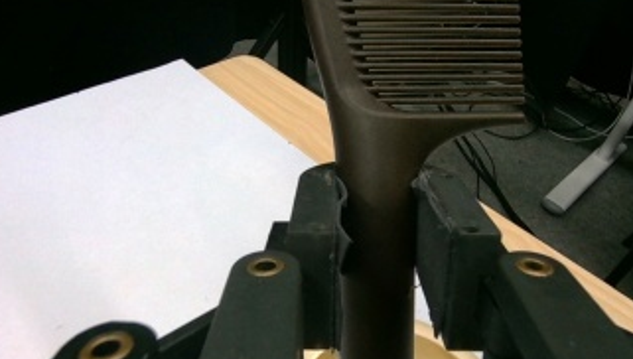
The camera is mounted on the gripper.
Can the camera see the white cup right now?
no
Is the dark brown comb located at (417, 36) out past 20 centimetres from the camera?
no
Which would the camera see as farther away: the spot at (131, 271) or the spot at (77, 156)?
The spot at (77, 156) sits farther back.
